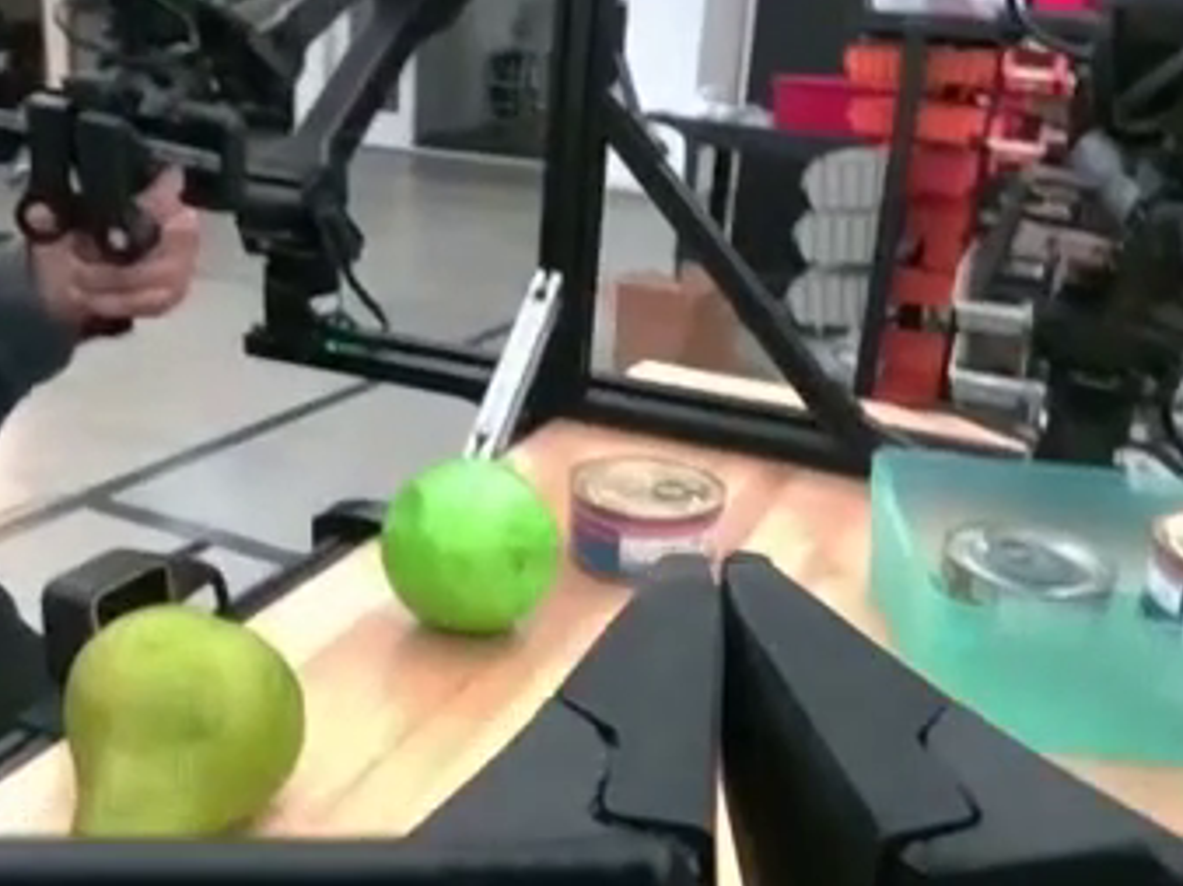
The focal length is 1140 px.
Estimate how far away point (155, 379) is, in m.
3.420
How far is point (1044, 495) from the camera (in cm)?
62.8
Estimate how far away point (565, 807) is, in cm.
6.0
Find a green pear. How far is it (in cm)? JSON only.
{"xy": [183, 695], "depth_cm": 36.5}
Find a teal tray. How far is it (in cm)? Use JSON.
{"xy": [1086, 677], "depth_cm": 47.5}
